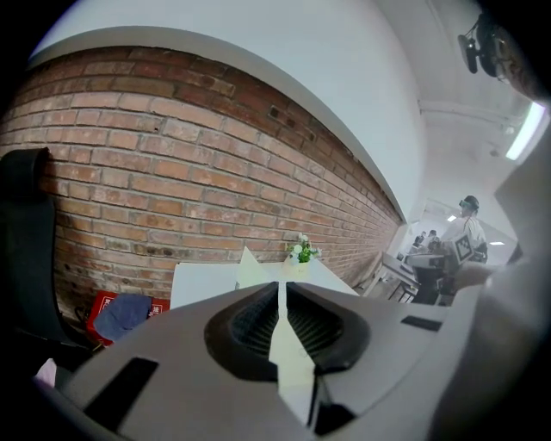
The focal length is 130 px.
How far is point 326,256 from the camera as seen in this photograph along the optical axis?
0.92 meters

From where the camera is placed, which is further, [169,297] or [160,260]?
[169,297]

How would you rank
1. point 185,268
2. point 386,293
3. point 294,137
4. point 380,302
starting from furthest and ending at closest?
point 386,293
point 294,137
point 185,268
point 380,302

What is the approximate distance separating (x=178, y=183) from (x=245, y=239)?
32.5 centimetres

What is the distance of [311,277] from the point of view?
24.76 inches

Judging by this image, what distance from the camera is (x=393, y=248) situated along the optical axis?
2.28 meters

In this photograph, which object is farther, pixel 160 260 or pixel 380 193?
pixel 380 193

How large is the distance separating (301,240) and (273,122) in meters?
0.53

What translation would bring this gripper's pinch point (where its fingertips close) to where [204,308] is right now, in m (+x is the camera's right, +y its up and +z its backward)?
(-0.050, 0.003, 0.051)

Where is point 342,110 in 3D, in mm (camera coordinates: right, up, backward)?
(227, 387, -354)

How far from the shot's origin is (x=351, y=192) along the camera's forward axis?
2.582ft

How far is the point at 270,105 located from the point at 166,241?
605mm

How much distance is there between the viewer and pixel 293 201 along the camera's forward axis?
0.58 m

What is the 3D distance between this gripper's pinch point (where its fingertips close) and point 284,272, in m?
0.54

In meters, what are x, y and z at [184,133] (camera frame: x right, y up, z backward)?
(-0.275, 0.252, -0.293)

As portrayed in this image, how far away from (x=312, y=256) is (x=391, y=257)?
1917 millimetres

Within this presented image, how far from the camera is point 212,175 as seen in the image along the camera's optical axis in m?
0.38

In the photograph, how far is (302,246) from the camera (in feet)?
2.01

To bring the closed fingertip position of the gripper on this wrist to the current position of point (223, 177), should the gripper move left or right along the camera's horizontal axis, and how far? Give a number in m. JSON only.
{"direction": "left", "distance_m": 0.189}

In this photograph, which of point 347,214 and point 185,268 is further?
point 347,214

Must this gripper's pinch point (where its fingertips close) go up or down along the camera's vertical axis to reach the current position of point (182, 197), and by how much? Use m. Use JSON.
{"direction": "up", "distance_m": 0.123}

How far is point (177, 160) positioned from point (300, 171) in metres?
0.46

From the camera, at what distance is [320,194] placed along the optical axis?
25.49 inches

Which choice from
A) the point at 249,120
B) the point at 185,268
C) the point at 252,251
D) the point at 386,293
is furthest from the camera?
the point at 386,293

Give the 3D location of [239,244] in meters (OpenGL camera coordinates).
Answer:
(-0.161, -0.104, -0.525)

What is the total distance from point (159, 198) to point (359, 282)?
2.66 metres

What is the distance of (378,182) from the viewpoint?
0.83 meters
